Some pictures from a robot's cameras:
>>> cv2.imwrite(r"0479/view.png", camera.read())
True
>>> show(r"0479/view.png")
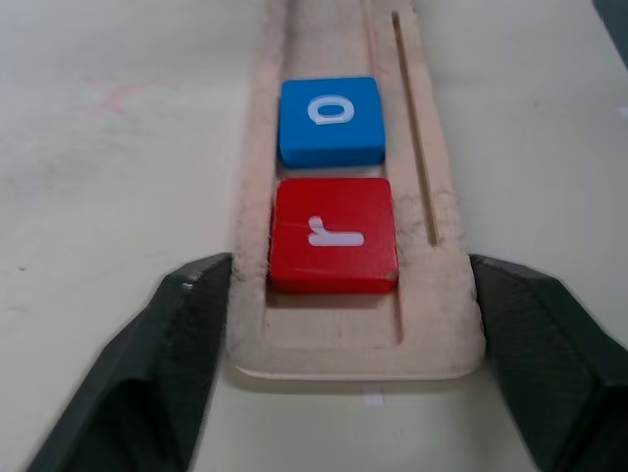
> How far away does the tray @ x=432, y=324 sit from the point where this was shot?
Maybe 8.3 centimeters.
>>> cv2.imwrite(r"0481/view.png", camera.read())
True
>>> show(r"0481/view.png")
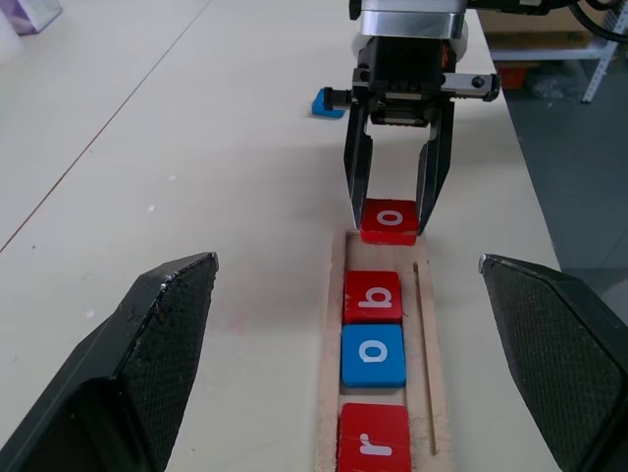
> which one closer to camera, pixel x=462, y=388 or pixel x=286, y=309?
Pixel x=462, y=388 sits closer.
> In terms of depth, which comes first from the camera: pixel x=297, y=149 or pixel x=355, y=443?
Looks like pixel x=355, y=443.
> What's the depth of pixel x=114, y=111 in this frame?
About 36.4 centimeters.
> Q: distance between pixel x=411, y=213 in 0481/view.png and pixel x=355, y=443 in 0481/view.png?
12.5 centimeters or so.
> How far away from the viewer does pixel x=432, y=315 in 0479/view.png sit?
It's 8.3 centimeters away.
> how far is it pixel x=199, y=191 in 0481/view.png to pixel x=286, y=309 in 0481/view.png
12.2 centimeters or so.
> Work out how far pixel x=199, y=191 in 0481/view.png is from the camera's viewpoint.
I'd estimate 28.1 centimeters.
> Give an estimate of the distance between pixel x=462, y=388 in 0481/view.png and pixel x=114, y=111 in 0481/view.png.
Roughly 37.4 centimeters in a straight line.
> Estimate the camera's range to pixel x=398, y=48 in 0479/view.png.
12.6 centimeters or so.
